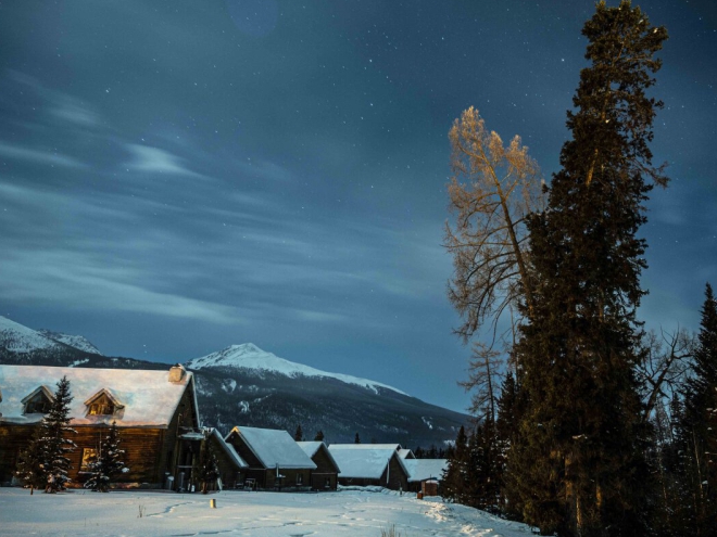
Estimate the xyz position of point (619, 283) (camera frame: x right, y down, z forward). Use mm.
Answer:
(8333, 487, 15245)

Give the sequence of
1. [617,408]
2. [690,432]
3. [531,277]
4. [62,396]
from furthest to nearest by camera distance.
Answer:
[690,432], [62,396], [531,277], [617,408]

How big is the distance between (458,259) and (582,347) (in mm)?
5961

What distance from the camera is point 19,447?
3233 centimetres

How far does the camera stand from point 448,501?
108ft

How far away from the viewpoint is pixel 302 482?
58218mm

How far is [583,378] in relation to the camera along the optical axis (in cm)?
1438

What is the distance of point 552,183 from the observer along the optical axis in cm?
1739

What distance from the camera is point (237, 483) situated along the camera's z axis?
163 ft

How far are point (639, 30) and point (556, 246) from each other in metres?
7.72

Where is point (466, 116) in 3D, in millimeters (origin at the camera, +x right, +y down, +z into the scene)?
(4354, -6082, 19563)

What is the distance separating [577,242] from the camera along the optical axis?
15.6m

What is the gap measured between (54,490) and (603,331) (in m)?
24.2

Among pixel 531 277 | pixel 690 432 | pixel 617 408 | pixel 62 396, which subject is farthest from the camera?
pixel 690 432

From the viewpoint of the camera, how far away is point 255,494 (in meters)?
31.2

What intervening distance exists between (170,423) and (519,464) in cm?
2639

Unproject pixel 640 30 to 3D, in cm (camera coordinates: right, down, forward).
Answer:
(942, -793, 1605)

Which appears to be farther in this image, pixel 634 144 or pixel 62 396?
pixel 62 396

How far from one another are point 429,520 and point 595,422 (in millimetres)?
6123

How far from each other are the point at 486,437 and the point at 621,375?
16613mm

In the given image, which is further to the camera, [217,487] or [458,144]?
[217,487]

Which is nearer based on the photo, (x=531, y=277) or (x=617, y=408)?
(x=617, y=408)

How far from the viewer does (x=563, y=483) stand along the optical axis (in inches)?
573
